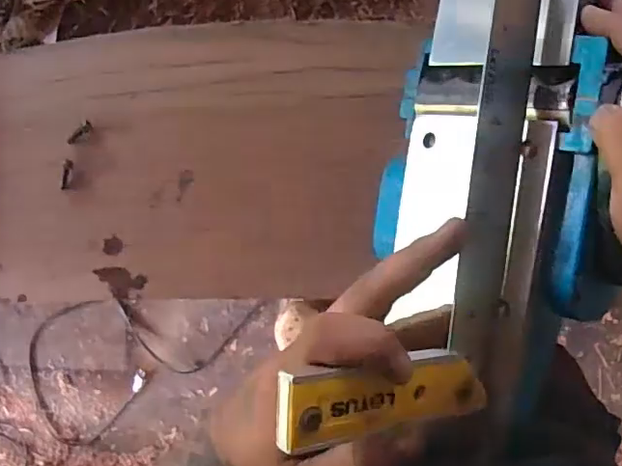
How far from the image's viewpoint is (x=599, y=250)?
0.307 meters

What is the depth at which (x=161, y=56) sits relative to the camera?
0.470 meters

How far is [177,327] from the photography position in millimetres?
1413

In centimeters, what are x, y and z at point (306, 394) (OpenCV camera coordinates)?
(-0.3, 6.8, 24.8)

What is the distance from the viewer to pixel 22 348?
1.445 metres

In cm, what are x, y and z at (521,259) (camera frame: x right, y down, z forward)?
(11.4, 1.3, 31.1)

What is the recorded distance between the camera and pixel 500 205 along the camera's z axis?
31.2cm

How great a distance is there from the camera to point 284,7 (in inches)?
21.71

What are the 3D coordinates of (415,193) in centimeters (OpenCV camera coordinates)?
(6.5, -2.5, 37.5)

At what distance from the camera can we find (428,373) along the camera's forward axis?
0.947 feet

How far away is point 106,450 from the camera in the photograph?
4.688 ft

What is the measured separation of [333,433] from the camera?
256 millimetres
